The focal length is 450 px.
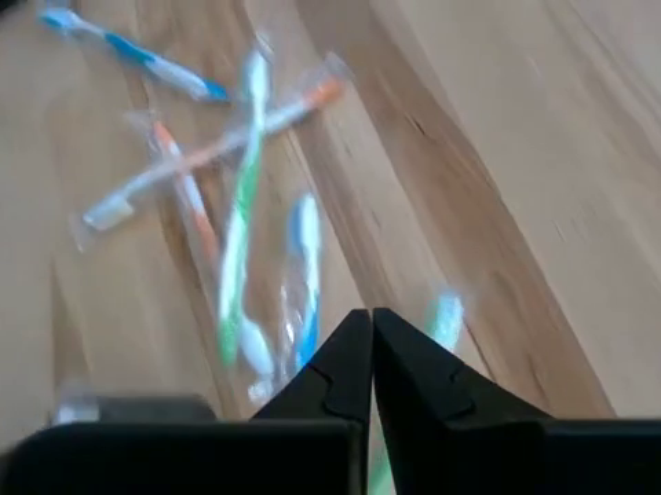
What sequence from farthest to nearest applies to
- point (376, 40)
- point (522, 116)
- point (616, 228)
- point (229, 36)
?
point (229, 36) > point (376, 40) > point (522, 116) > point (616, 228)

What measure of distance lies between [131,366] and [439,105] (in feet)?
0.782

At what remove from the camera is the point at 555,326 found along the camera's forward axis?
0.208 metres

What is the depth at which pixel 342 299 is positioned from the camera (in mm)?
240

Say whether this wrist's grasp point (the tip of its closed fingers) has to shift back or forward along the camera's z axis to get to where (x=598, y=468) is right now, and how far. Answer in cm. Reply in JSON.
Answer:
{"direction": "back", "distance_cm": 7.4}

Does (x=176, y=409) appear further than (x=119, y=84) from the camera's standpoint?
No

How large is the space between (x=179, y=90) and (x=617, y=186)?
0.267 meters

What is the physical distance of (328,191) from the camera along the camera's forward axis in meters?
0.253

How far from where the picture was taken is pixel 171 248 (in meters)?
0.278

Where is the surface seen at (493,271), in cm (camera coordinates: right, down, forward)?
(8.1, 1.2, 22.0)

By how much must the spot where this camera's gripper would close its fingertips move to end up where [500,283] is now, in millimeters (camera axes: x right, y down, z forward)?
(73, -1, 109)

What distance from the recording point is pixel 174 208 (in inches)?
11.13

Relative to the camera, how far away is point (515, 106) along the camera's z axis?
233 mm

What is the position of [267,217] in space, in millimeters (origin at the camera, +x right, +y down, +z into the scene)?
(-36, -17, 260)

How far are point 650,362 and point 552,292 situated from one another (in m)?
0.049

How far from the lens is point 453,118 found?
24.2cm

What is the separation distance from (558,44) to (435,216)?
0.112 metres

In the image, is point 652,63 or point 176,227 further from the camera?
point 176,227

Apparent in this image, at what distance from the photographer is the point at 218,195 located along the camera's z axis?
0.273 m

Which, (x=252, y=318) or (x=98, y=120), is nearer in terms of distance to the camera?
(x=252, y=318)

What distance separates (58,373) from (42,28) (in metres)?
0.275

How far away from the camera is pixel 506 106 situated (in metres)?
0.235

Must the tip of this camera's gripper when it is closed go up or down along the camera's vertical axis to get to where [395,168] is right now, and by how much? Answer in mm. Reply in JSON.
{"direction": "up", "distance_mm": 62}

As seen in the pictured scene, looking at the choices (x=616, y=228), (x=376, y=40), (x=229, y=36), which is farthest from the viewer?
(x=229, y=36)

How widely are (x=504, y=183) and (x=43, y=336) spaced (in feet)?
0.997

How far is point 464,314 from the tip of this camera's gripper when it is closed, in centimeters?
12.5

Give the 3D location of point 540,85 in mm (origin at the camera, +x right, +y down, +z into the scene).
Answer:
(110, -85, 231)
